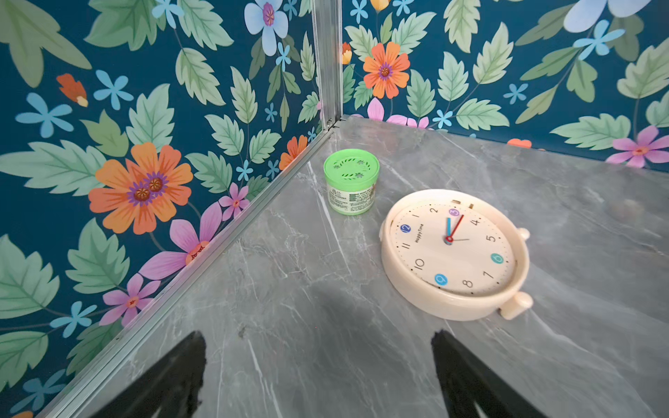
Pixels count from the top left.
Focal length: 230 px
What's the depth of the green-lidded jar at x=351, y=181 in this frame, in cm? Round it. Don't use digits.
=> twenty-seven centimetres
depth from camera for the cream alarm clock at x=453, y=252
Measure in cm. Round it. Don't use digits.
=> twenty-two centimetres
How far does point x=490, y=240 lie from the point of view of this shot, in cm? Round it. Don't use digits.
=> twenty-three centimetres
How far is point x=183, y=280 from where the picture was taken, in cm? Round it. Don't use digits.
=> twenty-nine centimetres
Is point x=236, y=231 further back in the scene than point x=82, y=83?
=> yep
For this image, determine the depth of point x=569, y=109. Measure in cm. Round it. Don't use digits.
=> thirty-three centimetres
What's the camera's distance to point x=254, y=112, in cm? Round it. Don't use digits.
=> thirty-seven centimetres
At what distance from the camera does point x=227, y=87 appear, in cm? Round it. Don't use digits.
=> thirty-two centimetres
